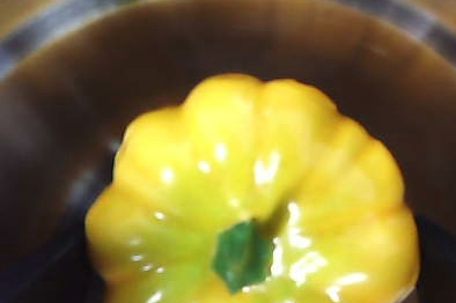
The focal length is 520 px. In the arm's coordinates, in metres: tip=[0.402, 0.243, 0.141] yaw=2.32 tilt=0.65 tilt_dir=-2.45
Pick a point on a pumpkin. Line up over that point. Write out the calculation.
Pumpkin: pixel (251, 229)
Where the gripper would land: (254, 238)
Error right in the picture ≈ -0.002 m
Error up in the picture ≈ 0.001 m
Picture right, in the arm's axes = (cos(yaw), sin(yaw)) = (cos(2.32), sin(2.32)) = (-0.681, 0.732)
Picture up, in the arm's axes = (-sin(yaw), cos(yaw)) = (-0.732, -0.681)
Move = error right · picture right + error up · picture up = -0.002 · (-0.681, 0.732) + 0.001 · (-0.732, -0.681) = (0.001, -0.002) m
Target = tip + move = (0.402, 0.243) + (0.001, -0.002) = (0.403, 0.241) m
Distance to move = √(0.001² + (-0.002)²) = 0.002 m
Lined up before moving (within 0.02 m)? 0.002 < 0.02, so yes
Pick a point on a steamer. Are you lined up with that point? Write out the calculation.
Steamer: pixel (8, 116)
Where the gripper would land: (254, 238)
Error right in the picture ≈ -0.054 m
Error up in the picture ≈ 0.024 m
Picture right, in the arm's axes = (cos(yaw), sin(yaw)) = (cos(2.32), sin(2.32)) = (-0.681, 0.732)
Picture up, in the arm's axes = (-sin(yaw), cos(yaw)) = (-0.732, -0.681)
Move = error right · picture right + error up · picture up = -0.054 · (-0.681, 0.732) + 0.024 · (-0.732, -0.681) = (0.019, -0.056) m
Target = tip + move = (0.402, 0.243) + (0.019, -0.056) = (0.421, 0.187) m
Distance to move = √(0.019² + (-0.056)²) = 0.059 m
Lined up (within 0.02 m)? 0.059 ≥ 0.02, so no
